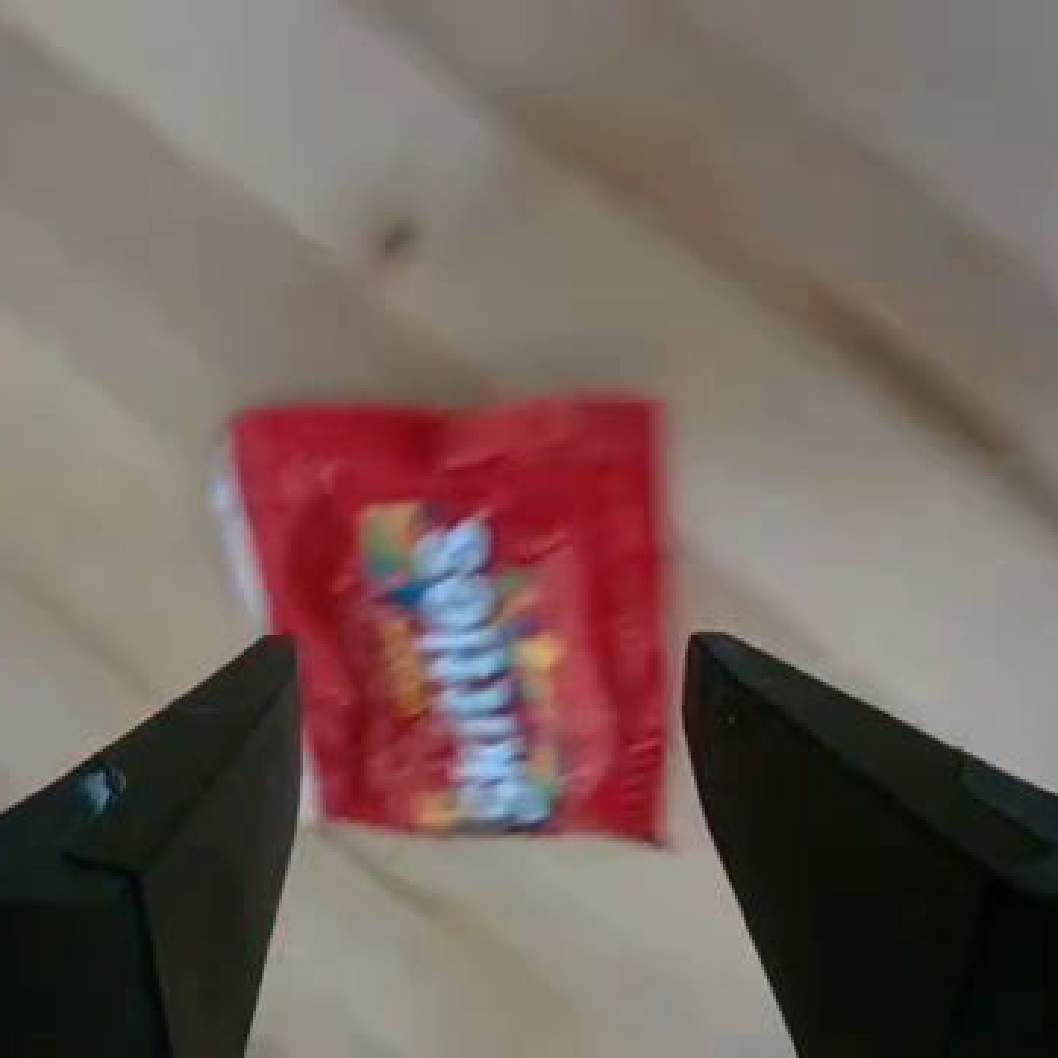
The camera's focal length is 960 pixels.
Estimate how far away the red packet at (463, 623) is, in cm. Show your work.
Physical size ≈ 6.8 cm
Opposite edges: (272, 628), (659, 618)
Size in the image = √((659 − 272)² + (628 − 618)²) = 387 px
Depth = focal length × physical size / size in the image = 960 × 6.8 / 387 = 16.9 cm
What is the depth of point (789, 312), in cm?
13.7
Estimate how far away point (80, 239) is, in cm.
16.0
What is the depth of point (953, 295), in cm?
13.1
